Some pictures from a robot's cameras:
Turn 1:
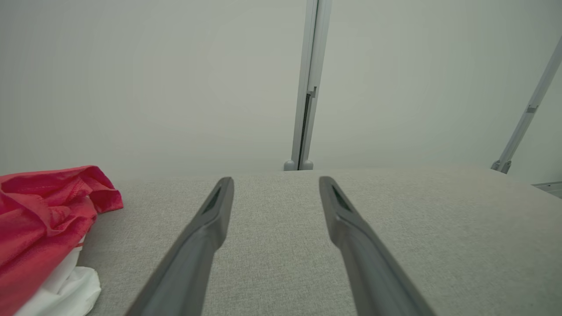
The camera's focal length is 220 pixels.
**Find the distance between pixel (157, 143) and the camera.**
I'd estimate 67.3 centimeters.

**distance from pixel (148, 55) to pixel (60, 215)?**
About 53.5 centimeters apart.

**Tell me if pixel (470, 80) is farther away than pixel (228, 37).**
Yes.

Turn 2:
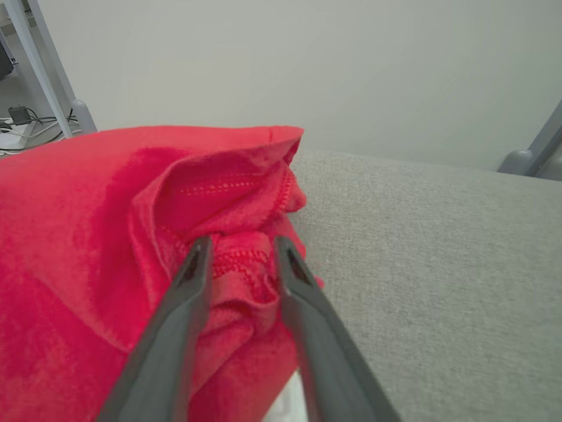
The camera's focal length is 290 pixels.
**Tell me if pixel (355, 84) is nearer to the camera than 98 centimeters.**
Yes.

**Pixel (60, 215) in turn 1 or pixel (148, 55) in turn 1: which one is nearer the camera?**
The nearer one is pixel (60, 215) in turn 1.

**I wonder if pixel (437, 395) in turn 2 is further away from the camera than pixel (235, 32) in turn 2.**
No.

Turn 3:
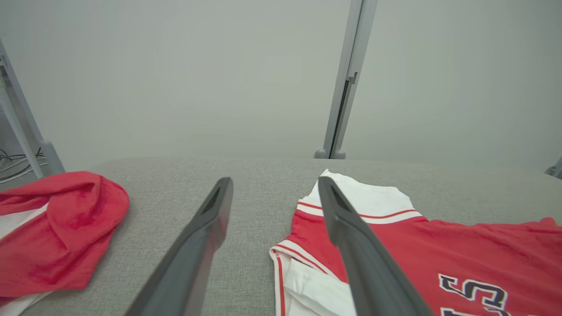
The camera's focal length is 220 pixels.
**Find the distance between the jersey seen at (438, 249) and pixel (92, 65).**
That's roughly 89.1 centimeters.

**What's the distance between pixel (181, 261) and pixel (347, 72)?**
Roughly 71.8 centimeters in a straight line.

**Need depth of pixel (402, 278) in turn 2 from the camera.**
Maybe 18.2 centimeters.

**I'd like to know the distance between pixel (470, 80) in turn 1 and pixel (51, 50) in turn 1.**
Roughly 133.7 centimeters.

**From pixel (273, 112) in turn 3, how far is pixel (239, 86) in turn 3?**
It comes to 13.0 centimeters.

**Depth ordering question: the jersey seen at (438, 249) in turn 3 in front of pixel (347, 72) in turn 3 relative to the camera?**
Yes.

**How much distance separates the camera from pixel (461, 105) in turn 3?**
Approximately 71.7 centimeters.

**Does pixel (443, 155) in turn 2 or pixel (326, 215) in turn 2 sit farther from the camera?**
Probably pixel (443, 155) in turn 2.

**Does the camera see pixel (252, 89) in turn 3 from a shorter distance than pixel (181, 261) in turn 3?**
No.

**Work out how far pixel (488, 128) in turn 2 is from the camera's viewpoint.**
I'd say 54.6 centimeters.

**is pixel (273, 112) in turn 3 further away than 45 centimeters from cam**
Yes.

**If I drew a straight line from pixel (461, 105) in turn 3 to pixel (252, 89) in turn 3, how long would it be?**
~71.2 centimeters

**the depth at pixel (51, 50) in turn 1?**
Close to 51.0 centimeters.

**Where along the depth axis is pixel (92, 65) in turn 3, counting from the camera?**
The camera is 59.0 centimeters from pixel (92, 65) in turn 3.

